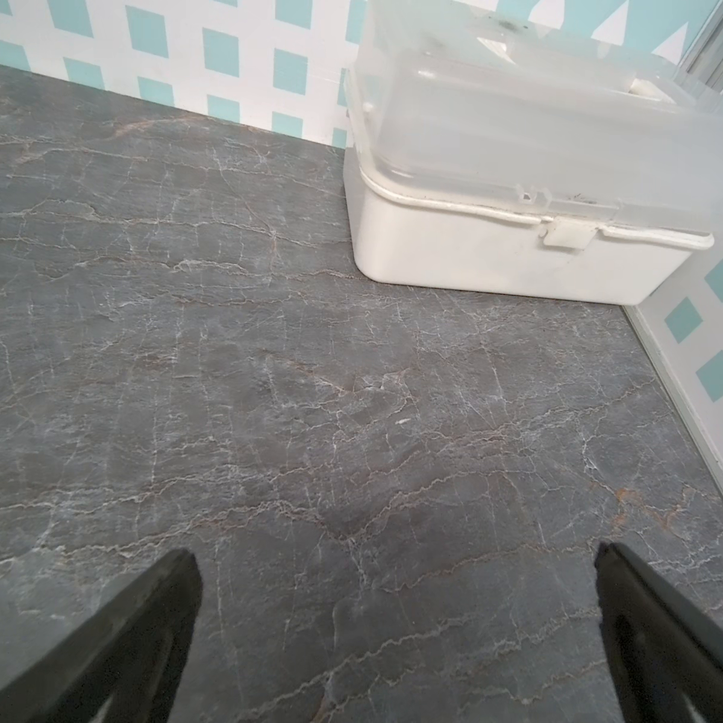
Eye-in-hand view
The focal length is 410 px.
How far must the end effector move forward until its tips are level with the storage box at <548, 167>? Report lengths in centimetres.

19.6

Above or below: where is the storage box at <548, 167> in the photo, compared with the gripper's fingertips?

above

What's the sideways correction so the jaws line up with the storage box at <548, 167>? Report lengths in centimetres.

8.9 right

